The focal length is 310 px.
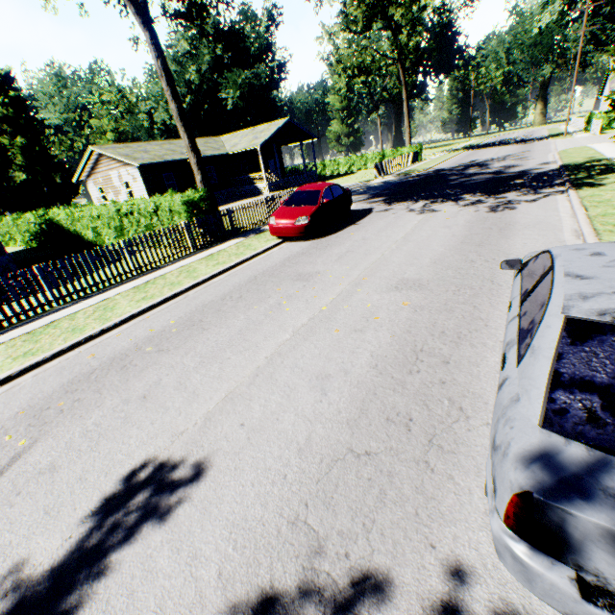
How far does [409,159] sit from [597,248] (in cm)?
3579

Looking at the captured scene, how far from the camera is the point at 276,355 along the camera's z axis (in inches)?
196

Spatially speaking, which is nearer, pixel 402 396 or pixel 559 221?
pixel 402 396

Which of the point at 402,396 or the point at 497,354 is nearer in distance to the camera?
the point at 402,396

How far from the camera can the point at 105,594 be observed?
7.86 ft

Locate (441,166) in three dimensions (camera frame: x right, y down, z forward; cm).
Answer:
(1210, -1271, 2777)

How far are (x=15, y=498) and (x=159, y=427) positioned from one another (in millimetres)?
1496

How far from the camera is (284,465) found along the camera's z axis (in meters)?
3.15

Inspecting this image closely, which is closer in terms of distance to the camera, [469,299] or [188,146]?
[469,299]

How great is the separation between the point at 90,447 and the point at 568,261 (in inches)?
217

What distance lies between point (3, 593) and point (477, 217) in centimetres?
1259

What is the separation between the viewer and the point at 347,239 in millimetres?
10617

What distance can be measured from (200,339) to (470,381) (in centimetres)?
457

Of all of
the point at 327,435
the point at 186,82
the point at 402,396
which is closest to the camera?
the point at 327,435

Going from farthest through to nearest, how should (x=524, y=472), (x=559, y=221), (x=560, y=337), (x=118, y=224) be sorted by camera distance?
(x=118, y=224), (x=559, y=221), (x=560, y=337), (x=524, y=472)

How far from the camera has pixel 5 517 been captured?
10.3 feet

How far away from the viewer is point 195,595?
2.29 meters

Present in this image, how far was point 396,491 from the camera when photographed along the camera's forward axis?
273cm

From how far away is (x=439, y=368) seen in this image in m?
4.07

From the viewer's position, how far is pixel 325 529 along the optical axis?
2.55 m

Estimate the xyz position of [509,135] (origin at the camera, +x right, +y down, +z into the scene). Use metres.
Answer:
(37.93, -32.16, 57.66)

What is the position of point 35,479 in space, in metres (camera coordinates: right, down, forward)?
(-3.11, 1.97, 3.51)

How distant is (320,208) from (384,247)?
369 cm
